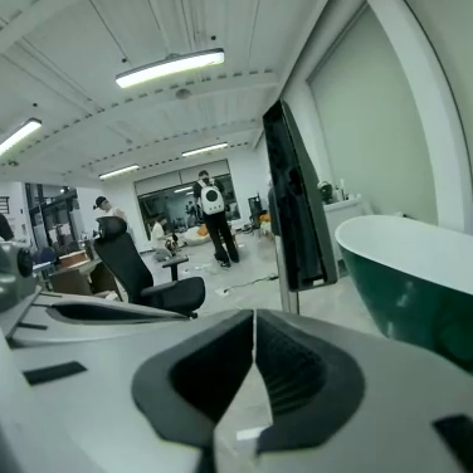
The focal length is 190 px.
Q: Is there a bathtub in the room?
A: Yes, there is a bathtub with a white inside.
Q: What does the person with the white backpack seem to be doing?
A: Standing in the room
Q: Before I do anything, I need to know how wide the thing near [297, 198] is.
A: 0.050 metres
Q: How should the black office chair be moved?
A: Push it gently by its backrest, keeping clear of the cable on the floor.
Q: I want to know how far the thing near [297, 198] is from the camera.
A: 0.210 metres
